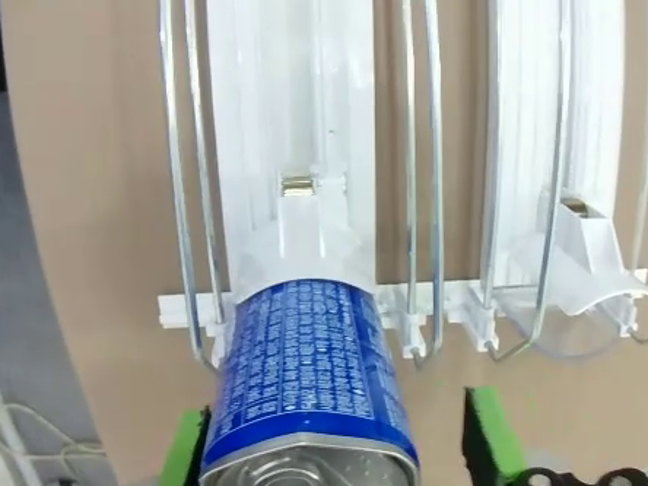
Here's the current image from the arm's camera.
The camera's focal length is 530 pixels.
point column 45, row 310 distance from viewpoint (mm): 1213
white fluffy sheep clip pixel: Not visible.
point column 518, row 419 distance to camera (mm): 277
